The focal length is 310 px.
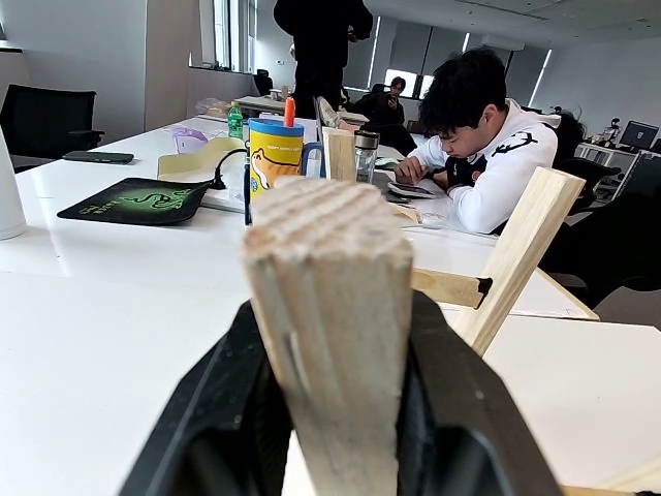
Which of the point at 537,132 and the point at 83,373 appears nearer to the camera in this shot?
the point at 83,373

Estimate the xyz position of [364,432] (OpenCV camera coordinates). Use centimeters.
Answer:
(0.6, 3.5, 6.7)

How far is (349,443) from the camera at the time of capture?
70 millimetres

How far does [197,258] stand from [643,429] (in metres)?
0.604

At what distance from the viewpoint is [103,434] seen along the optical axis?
251 mm

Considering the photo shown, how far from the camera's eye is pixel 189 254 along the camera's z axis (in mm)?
513

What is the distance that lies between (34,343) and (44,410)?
0.097m

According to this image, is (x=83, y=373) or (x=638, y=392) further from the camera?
(x=638, y=392)

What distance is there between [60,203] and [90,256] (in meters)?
0.257

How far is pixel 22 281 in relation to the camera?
1.312ft

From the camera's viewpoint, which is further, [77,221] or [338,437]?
[77,221]

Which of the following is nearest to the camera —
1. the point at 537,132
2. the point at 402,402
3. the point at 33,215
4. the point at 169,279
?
the point at 402,402

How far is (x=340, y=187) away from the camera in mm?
77

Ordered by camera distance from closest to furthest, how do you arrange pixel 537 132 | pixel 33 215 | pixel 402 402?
pixel 402 402
pixel 33 215
pixel 537 132

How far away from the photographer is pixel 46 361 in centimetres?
30.3

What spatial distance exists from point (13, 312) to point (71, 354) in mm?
115

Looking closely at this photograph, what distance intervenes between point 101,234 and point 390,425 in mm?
633

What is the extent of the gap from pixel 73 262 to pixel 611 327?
806 mm

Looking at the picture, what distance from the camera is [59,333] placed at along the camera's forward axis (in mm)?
335

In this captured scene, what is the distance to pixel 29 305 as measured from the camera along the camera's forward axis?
14.35 inches

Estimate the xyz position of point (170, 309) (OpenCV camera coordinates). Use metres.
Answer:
(-0.208, 0.048, 0.390)

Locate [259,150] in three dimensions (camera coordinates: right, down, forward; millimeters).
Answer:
(-118, -183, 476)

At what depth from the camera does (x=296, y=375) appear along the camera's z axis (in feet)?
0.202
